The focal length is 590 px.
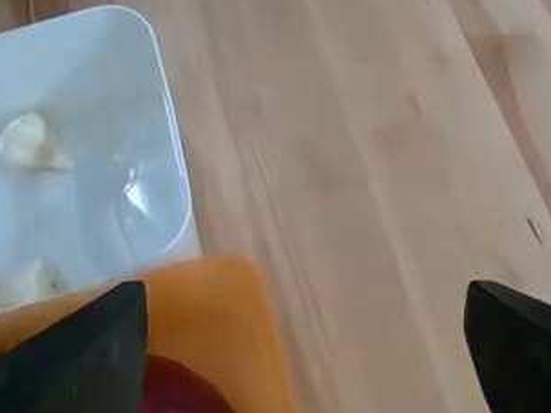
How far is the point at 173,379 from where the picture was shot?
24.3 cm

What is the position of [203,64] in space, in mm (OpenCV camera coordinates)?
(-46, -90, 373)

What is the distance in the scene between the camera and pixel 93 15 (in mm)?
289

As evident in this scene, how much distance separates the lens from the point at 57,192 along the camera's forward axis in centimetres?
33.4

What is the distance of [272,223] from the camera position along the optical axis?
0.33 m

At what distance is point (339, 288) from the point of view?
311 mm

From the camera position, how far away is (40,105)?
1.086 feet

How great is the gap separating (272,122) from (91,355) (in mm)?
286

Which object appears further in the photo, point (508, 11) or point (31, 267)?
point (508, 11)

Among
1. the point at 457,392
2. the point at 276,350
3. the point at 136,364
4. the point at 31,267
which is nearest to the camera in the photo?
the point at 136,364

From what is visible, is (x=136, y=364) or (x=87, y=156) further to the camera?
(x=87, y=156)

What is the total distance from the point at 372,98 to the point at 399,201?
6.9 cm

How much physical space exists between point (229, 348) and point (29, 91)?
177 millimetres

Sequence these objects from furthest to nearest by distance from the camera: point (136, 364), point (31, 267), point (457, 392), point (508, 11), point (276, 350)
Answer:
point (508, 11)
point (31, 267)
point (457, 392)
point (276, 350)
point (136, 364)

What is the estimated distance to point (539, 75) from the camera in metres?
0.36

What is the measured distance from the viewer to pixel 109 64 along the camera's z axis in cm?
30.9

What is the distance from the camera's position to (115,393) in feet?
0.28

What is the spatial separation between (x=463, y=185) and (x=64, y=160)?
227mm

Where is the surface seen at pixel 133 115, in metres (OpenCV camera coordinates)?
(-0.079, -0.051, 0.324)

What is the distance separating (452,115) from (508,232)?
7.8 centimetres

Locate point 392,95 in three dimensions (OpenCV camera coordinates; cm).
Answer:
(7.0, -6.7, 35.6)

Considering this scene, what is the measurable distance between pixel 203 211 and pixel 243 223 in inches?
0.95

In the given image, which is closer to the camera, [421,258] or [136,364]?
[136,364]
